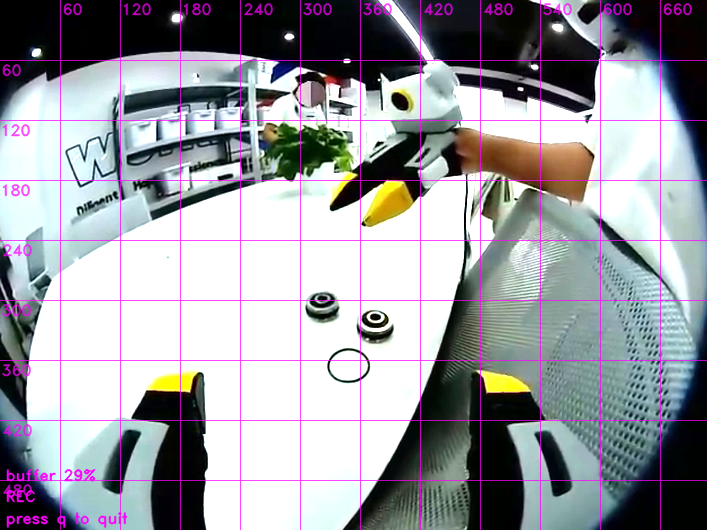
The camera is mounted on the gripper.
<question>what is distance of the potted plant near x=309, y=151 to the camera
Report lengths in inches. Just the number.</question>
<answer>32.5</answer>
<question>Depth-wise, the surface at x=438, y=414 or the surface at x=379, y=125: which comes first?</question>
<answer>surface at x=438, y=414</answer>
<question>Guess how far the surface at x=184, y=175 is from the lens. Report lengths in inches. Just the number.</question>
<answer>71.5</answer>
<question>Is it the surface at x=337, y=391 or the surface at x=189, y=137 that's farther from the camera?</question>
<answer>surface at x=189, y=137</answer>
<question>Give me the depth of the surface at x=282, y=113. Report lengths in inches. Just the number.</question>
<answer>54.0</answer>
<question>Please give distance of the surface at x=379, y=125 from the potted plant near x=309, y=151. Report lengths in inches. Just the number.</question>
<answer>207.0</answer>
